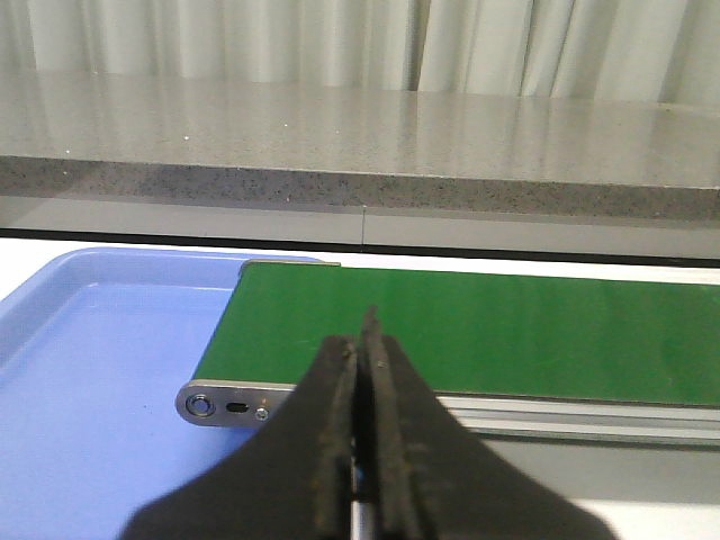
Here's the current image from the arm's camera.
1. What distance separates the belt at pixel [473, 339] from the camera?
The camera is 13.9 in from the belt at pixel [473, 339].
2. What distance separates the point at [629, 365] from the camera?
The camera is 13.1 in from the point at [629, 365].
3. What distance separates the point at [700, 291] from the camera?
The camera is 16.8 in from the point at [700, 291].
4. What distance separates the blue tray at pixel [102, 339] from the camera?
The camera is 17.3 in from the blue tray at pixel [102, 339].
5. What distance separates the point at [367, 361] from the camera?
The camera is 4.2 in from the point at [367, 361].
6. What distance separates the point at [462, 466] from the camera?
The camera is 2.7 in from the point at [462, 466].
